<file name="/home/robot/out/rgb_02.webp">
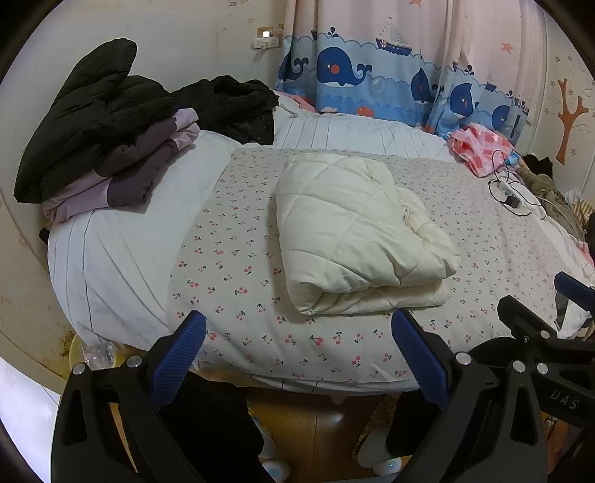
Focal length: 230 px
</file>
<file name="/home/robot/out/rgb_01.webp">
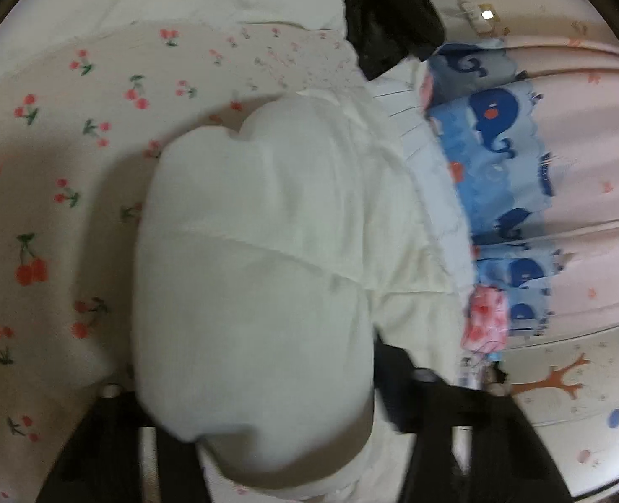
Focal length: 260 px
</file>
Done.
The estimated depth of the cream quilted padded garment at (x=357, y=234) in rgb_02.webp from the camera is 26.2 centimetres.
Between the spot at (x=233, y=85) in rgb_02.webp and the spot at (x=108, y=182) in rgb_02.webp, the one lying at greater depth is the spot at (x=233, y=85) in rgb_02.webp.
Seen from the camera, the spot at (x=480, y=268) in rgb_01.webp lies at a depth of 90.3 centimetres.
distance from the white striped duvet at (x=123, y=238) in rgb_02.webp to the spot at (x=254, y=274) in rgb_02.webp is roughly 22.9 centimetres
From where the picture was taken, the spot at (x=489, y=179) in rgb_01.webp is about 79.0 centimetres away.
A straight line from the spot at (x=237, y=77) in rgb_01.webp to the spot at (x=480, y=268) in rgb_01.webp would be 110.2 centimetres long.
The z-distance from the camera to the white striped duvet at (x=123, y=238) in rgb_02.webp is 28.9 centimetres.
